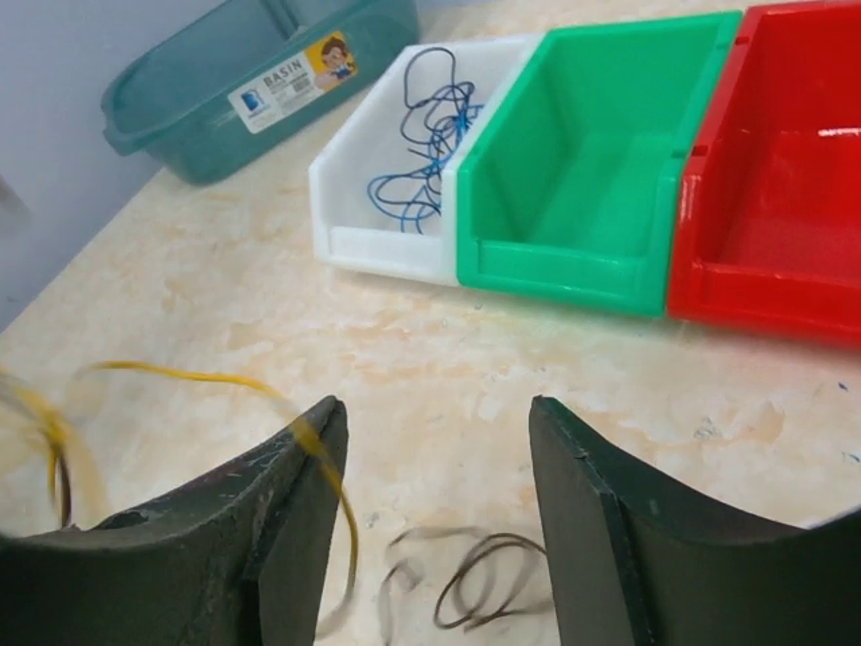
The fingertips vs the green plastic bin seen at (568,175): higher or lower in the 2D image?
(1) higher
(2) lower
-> 2
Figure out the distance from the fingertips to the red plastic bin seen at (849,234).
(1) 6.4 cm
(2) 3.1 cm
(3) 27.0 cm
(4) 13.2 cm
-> 3
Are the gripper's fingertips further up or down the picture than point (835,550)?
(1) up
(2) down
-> 1
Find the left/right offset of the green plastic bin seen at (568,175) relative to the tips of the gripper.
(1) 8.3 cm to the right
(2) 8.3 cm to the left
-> 1
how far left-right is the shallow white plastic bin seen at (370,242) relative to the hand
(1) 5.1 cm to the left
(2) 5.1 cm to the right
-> 1
